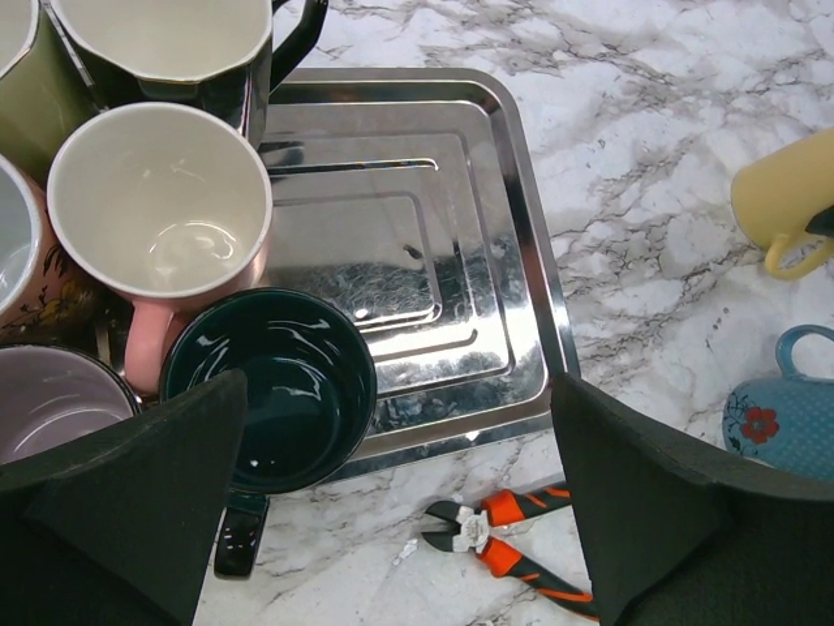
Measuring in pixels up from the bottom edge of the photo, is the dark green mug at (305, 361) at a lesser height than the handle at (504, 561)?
No

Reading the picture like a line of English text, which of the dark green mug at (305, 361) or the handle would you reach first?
The dark green mug

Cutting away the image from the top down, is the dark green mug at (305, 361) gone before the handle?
Yes

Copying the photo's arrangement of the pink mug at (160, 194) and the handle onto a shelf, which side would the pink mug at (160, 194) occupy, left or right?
Left

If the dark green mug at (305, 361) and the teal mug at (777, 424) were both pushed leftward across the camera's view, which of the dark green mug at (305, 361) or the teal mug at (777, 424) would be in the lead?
The dark green mug

